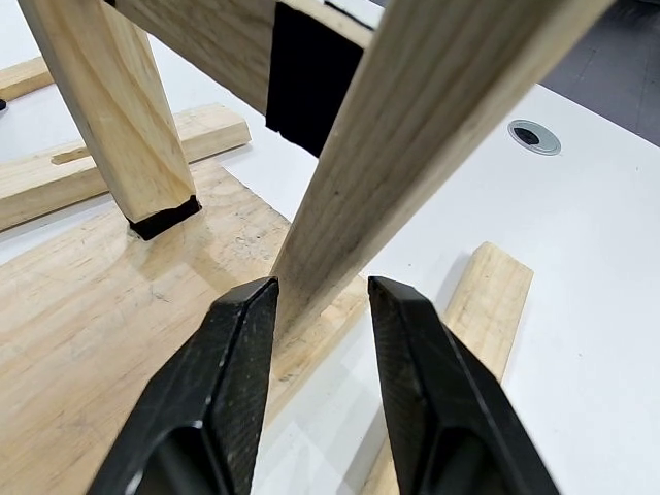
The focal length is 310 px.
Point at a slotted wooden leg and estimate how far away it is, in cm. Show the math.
Position in the image: (99, 57)
Endpoints: (76, 121), (160, 82)
Size in the image = √((160 − 76)² + (121 − 82)²) = 93 px
Physical size ≈ 3.9 cm
Depth = focal length × physical size / size in the image = 310 × 3.9 / 93 = 13.0 cm
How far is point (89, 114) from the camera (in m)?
0.129
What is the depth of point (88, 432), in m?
0.117
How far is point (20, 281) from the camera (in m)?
0.146
